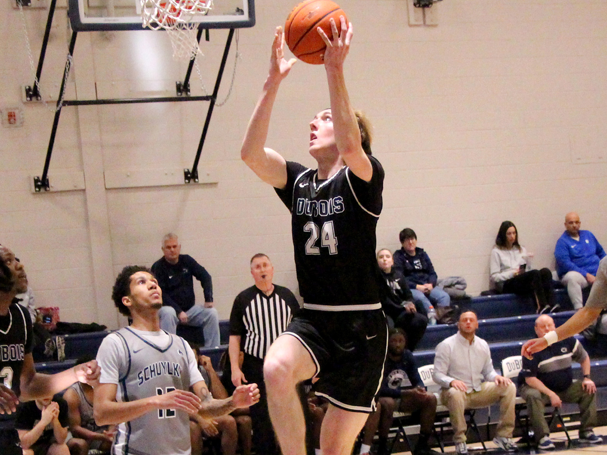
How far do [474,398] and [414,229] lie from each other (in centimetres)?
595

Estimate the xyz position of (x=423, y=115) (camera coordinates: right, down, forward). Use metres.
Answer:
(1.47, -1.38, 25.54)

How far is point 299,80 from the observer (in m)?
24.5

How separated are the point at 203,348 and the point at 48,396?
12.6 metres

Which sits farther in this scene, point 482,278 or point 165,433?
point 482,278

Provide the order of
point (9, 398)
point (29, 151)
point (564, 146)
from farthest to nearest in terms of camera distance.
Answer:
point (564, 146) > point (29, 151) > point (9, 398)

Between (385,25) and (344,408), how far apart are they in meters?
17.6

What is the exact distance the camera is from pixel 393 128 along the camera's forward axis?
82.9 feet

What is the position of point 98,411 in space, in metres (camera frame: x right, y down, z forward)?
(-0.86, 0.77, 8.68)

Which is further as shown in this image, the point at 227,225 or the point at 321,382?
the point at 227,225

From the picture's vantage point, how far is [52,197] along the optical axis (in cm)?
2240

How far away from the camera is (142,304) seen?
9265mm

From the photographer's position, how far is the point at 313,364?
7977 millimetres

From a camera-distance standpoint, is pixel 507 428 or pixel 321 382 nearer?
pixel 321 382

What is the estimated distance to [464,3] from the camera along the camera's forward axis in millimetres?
26054

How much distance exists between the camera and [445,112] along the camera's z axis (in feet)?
84.4

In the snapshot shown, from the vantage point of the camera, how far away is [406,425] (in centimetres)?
2041

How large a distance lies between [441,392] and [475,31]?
25.2ft

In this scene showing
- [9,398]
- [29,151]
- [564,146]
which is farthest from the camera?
[564,146]

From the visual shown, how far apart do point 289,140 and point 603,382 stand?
5.07 meters

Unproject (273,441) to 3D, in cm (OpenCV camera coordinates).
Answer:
(-25, 185, 1794)

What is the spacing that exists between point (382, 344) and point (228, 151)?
15.6 metres

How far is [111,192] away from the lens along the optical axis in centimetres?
2286
